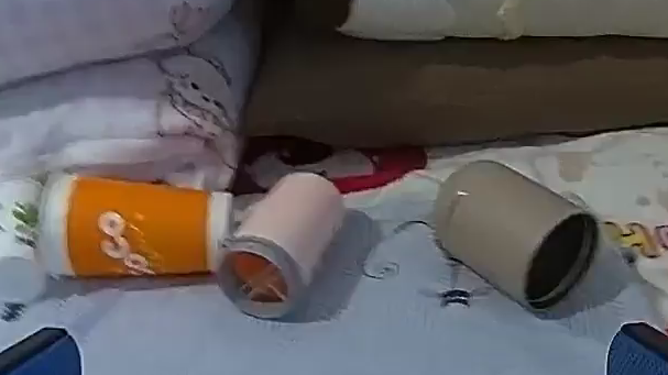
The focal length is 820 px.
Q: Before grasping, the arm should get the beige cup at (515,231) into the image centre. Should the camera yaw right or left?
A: right
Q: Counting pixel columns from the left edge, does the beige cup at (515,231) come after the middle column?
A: yes
